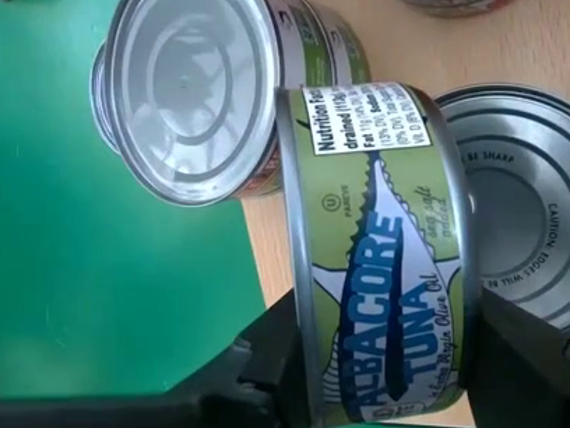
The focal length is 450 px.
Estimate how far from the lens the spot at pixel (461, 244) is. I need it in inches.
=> Approximately 3 in.
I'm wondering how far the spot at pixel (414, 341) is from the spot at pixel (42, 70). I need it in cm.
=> Approximately 45 cm.
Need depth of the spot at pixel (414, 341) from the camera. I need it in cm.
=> Approximately 8 cm.
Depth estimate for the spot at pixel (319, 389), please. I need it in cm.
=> Approximately 8 cm.
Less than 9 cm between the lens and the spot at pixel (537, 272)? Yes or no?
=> No.
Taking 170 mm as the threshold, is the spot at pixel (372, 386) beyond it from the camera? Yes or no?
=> No.
